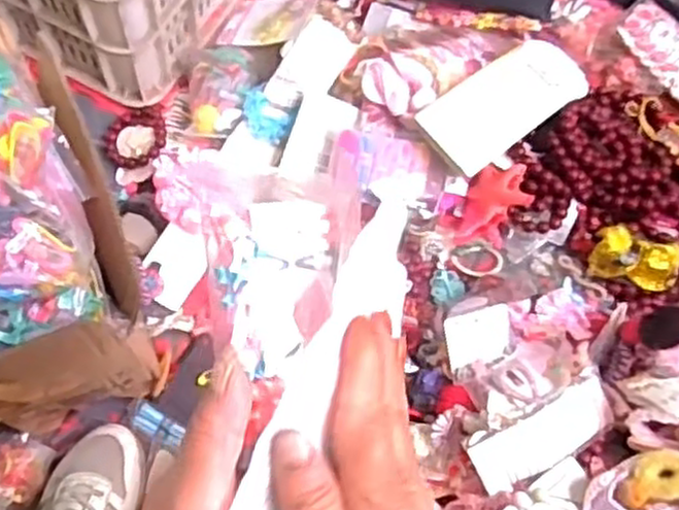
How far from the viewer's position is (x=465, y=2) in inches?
40.22

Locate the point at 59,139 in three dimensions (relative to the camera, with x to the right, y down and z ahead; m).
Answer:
(-0.233, -0.095, 0.632)

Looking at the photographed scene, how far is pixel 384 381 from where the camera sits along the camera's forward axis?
1.036 ft

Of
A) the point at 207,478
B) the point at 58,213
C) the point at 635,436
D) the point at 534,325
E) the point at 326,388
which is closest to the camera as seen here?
the point at 207,478

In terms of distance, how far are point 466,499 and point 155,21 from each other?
616mm

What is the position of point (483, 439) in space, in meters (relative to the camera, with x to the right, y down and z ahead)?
(0.136, 0.177, 0.737)

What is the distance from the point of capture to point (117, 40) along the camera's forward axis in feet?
2.812

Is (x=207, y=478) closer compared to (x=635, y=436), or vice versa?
(x=207, y=478)

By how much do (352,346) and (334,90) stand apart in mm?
668

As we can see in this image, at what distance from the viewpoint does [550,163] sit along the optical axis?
2.963 ft

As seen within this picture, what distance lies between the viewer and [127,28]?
0.849 m

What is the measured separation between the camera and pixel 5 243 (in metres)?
0.556

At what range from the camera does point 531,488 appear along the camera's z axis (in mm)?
725

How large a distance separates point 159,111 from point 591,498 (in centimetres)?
65.1

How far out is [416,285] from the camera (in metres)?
0.887

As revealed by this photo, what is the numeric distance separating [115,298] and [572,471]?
0.455 meters

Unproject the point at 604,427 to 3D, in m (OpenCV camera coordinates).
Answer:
(0.257, 0.170, 0.766)

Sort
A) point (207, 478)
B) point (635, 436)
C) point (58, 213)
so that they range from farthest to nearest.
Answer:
point (635, 436), point (58, 213), point (207, 478)

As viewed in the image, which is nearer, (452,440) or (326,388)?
(326,388)

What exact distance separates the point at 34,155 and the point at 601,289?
604 millimetres

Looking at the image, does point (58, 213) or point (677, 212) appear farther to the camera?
point (677, 212)

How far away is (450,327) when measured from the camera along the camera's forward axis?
2.580 ft

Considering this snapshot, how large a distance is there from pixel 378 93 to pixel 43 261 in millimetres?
463
